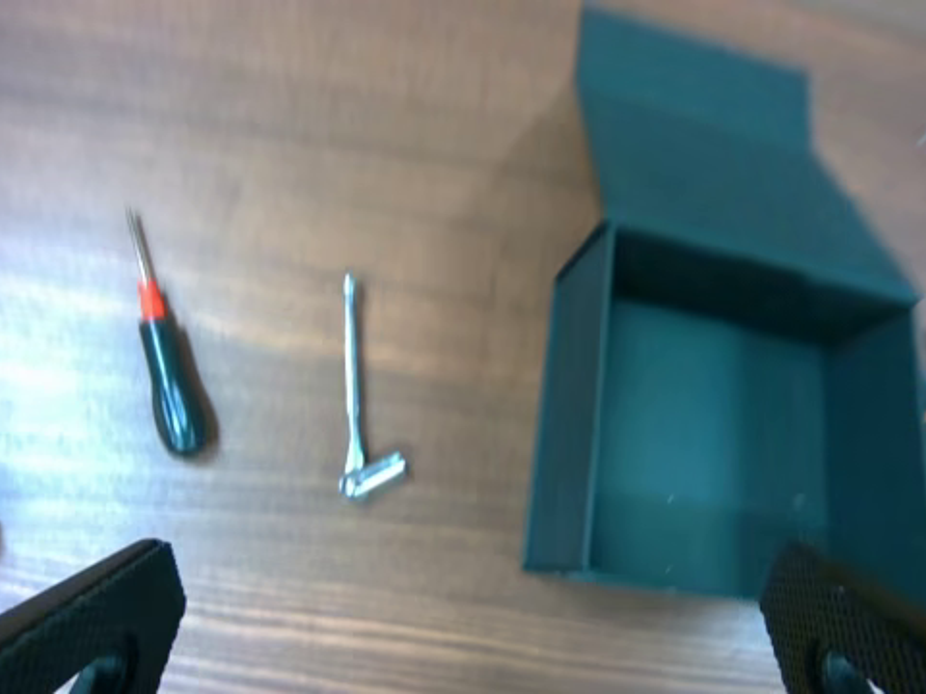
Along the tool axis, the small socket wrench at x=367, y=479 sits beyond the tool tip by 7.7 in.
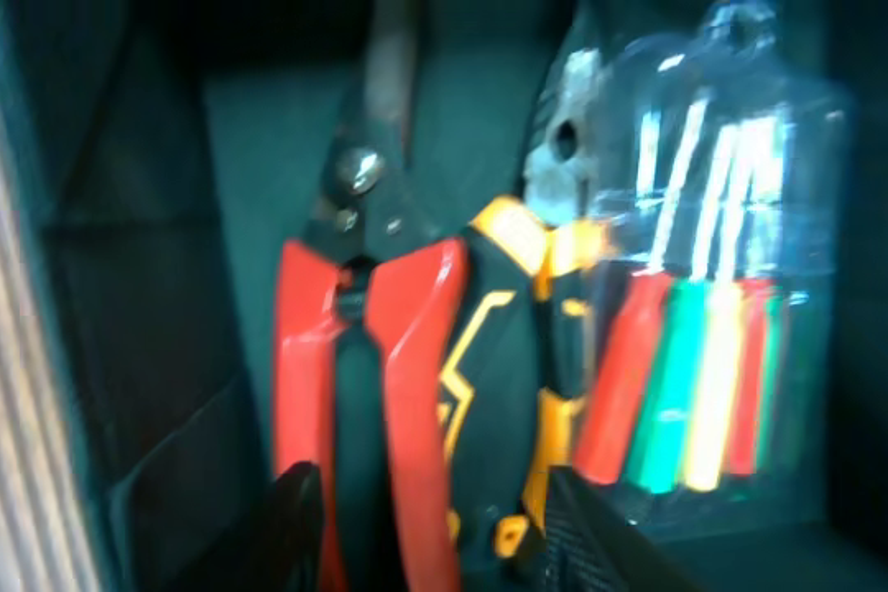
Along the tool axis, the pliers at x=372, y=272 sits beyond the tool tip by 2.1 in.
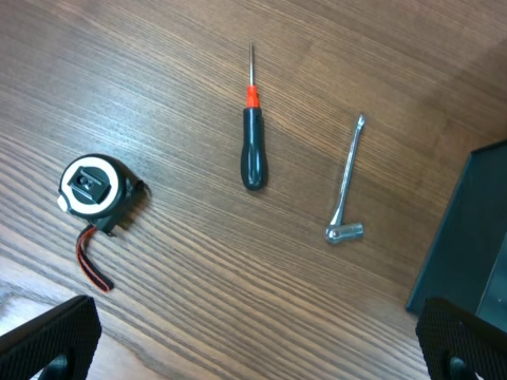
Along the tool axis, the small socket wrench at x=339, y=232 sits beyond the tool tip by 7.6 in.
